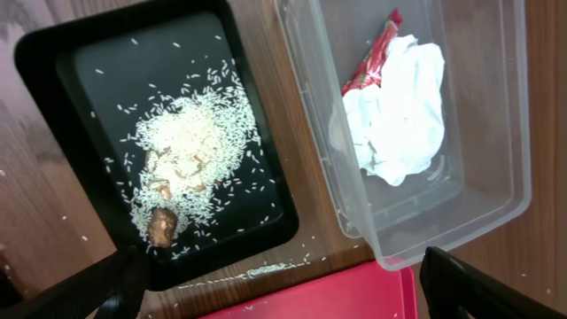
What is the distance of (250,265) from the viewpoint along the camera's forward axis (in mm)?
369

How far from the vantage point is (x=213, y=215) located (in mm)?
341

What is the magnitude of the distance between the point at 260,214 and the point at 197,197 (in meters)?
0.08

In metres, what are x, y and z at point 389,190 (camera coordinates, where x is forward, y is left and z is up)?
(0.381, -0.140, -0.040)

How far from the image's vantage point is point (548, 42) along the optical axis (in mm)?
387

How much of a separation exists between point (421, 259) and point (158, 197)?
288 millimetres

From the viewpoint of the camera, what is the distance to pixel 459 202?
36.5 centimetres

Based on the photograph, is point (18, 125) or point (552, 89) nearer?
point (18, 125)

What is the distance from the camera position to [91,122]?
0.29m

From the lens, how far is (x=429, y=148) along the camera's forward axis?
33.5 centimetres

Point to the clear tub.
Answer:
(483, 106)

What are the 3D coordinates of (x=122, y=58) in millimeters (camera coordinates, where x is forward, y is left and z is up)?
(283, 160, 101)

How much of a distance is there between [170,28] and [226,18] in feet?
0.19

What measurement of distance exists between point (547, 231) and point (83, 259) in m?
0.68

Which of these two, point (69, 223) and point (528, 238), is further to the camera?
point (528, 238)

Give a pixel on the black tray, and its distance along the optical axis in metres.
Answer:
(106, 80), 0.285 metres

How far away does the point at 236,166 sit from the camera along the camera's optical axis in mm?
332

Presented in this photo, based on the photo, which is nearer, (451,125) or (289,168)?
(289,168)

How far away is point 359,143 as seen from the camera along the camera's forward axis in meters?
0.34
